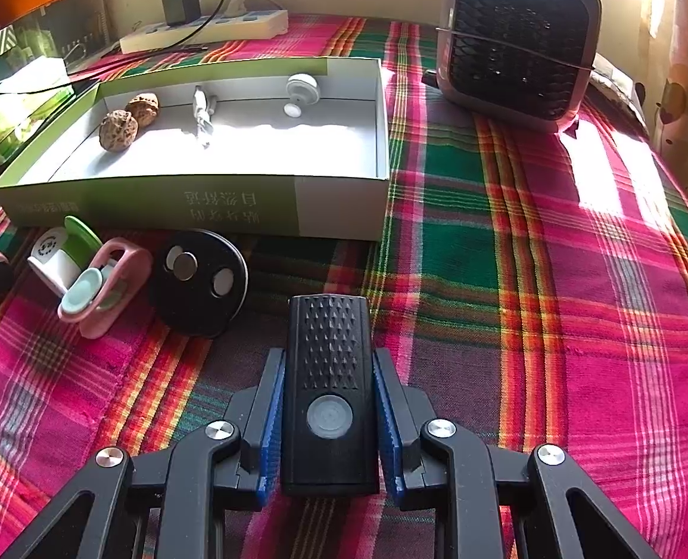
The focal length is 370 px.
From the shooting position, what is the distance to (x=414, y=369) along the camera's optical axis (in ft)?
0.435

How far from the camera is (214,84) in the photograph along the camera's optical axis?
24.2cm

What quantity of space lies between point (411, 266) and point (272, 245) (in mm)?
64

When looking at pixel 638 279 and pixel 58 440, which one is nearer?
pixel 58 440

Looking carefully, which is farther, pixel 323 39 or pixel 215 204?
pixel 323 39

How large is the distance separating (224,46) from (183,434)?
433 mm

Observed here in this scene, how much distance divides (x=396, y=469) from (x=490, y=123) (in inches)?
10.03

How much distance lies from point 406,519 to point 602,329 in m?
0.122

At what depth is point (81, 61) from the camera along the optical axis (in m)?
0.419

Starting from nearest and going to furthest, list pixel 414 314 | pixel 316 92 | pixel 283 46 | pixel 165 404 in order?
pixel 165 404
pixel 414 314
pixel 316 92
pixel 283 46

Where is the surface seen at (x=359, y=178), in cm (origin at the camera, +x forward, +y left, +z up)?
(13.9, -0.6, 3.9)

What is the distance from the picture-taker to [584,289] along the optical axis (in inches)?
6.09

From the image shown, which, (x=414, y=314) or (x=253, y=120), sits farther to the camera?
(x=253, y=120)

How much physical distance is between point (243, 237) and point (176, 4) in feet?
1.472

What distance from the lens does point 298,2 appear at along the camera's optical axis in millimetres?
446

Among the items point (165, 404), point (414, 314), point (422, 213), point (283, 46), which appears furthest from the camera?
point (283, 46)

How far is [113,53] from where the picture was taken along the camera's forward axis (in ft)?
1.392

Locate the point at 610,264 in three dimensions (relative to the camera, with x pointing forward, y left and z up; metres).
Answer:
(0.165, -0.149, 0.007)

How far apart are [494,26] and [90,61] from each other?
594 mm

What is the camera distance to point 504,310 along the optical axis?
14.8cm

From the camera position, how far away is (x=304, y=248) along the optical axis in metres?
0.166

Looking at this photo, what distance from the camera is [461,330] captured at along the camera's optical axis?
142mm

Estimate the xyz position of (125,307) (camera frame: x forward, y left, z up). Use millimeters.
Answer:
(144, 98, -14)
